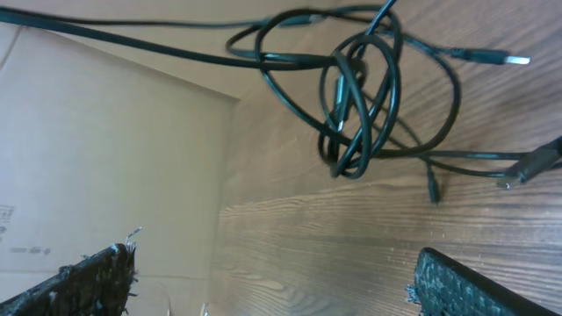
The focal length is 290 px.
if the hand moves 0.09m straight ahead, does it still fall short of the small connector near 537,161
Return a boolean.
true
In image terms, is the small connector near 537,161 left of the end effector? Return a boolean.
false
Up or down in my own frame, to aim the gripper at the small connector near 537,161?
down
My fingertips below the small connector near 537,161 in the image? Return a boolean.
true
